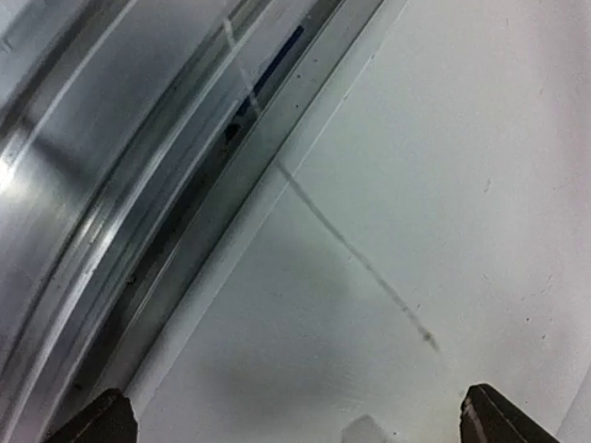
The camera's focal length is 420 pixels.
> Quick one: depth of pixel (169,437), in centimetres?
about 13.8 cm
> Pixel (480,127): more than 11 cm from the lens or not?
yes
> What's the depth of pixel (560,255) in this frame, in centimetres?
about 32.3 cm
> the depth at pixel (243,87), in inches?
about 4.7 in
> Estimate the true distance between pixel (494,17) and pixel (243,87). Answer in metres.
about 0.159 m
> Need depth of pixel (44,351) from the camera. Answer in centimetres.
about 10.1 cm
